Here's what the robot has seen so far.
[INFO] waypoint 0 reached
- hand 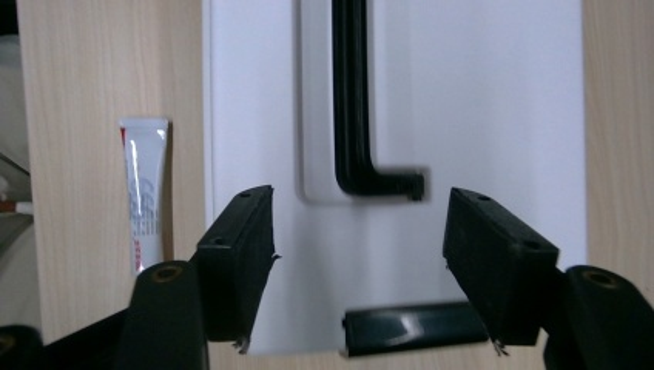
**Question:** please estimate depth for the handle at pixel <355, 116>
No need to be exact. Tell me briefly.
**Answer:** Roughly 137 mm from the viewpoint.

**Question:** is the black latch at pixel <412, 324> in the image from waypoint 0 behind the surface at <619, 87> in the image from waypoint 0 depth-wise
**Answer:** No.

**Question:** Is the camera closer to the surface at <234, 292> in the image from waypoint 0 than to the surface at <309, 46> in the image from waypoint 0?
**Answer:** Yes.

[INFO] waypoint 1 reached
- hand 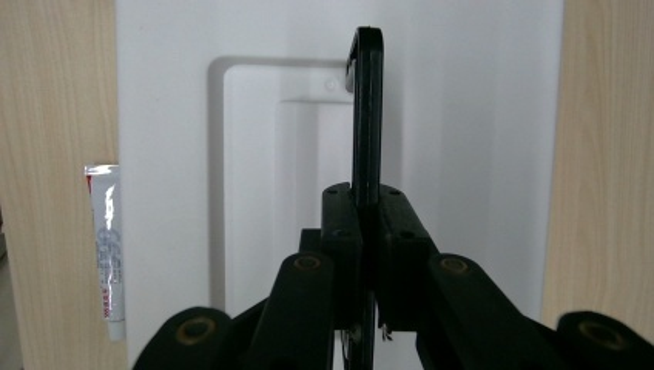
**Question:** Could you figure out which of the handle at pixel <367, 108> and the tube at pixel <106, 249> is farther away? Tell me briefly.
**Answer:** I'd go with the tube.

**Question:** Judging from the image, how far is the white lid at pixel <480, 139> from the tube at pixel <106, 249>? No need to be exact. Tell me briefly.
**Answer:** Roughly 262 mm in a straight line.

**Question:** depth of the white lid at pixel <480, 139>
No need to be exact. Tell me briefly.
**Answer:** About 158 mm.

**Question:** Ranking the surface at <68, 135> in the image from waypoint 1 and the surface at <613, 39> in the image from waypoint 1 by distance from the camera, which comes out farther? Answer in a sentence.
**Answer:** I think the surface at <613, 39> in the image from waypoint 1.

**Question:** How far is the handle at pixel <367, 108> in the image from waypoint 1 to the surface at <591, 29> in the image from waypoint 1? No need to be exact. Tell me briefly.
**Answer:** 322 mm or so.

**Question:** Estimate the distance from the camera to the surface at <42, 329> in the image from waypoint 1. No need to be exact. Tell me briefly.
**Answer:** 265 mm from the camera.

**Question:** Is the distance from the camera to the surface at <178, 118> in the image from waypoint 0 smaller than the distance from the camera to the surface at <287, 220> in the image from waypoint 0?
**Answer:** No.

